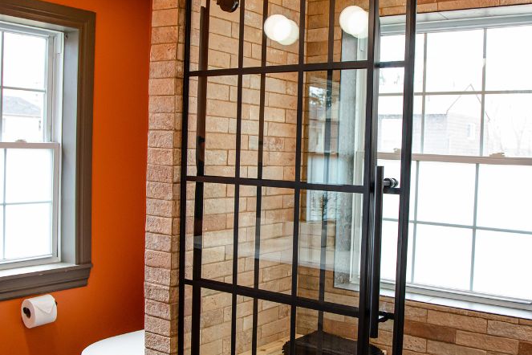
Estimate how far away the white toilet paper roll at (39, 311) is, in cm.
331.6
